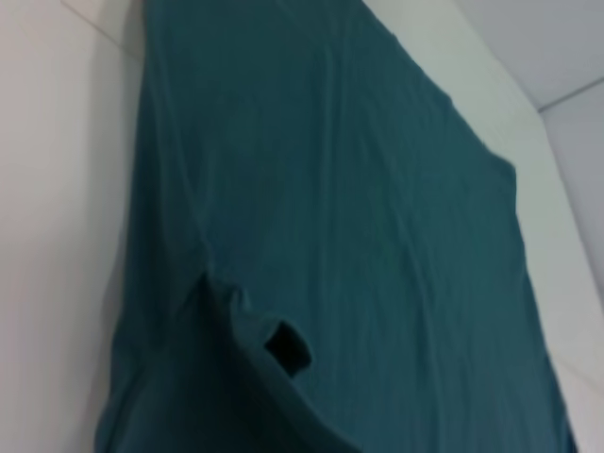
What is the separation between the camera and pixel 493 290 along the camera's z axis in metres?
0.54

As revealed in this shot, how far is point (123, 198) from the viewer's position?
25.9 centimetres

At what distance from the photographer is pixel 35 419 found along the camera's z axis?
195 mm

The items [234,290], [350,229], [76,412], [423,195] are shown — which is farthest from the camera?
[423,195]

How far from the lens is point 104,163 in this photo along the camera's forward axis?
259mm

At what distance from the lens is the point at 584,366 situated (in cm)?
66.1

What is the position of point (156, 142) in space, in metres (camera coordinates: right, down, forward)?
(-0.068, -0.043, 0.280)

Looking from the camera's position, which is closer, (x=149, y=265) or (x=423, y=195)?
(x=149, y=265)

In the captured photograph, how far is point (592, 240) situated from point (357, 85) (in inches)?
24.38

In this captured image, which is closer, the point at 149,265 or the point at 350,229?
the point at 149,265

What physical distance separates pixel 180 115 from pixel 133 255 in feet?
0.32

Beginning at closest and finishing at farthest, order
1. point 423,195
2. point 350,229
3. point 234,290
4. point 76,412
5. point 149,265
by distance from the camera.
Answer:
point 76,412 → point 149,265 → point 234,290 → point 350,229 → point 423,195

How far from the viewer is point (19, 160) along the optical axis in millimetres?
229

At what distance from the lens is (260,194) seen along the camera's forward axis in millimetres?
334

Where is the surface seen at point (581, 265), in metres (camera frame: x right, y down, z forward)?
(0.415, 0.051, 0.841)

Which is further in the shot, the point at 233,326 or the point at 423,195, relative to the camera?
the point at 423,195

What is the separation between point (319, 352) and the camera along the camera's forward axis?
31.6 centimetres

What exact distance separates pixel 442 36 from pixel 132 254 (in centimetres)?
64.1

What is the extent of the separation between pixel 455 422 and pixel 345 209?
163 mm

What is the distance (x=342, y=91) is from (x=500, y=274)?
24.8 centimetres

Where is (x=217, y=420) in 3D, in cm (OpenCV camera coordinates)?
(-3.3, 8.1, 24.6)

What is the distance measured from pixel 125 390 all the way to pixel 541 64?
0.99 m

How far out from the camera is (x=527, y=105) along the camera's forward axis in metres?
1.00
